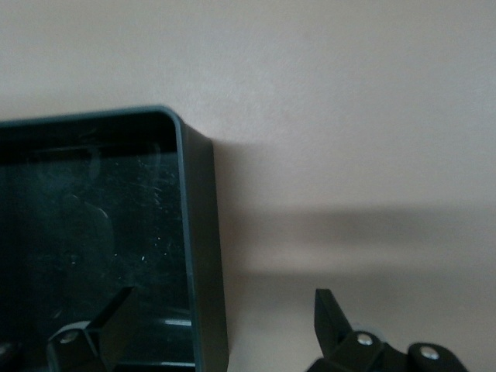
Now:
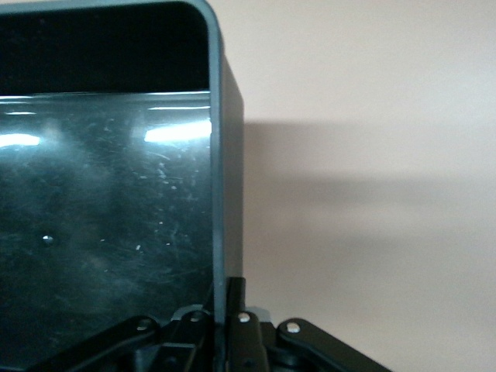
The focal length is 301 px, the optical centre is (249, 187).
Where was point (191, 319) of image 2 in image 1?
on the gripper
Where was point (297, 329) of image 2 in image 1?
on the gripper
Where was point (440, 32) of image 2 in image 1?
out of view
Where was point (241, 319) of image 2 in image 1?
on the gripper
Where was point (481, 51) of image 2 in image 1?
out of view
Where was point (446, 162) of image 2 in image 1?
out of view
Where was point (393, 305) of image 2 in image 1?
out of view
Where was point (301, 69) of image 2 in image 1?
out of view
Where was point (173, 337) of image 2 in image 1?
on the gripper
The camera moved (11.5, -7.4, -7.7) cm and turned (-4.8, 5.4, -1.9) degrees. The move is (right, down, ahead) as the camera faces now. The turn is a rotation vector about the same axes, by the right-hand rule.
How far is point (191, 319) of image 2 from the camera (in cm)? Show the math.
Match in image 1: it moves with the camera, so can't triangulate
Depth ≈ 11.6 cm
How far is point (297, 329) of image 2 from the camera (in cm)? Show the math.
Match in image 1: it moves with the camera, so can't triangulate
Depth ≈ 10.7 cm
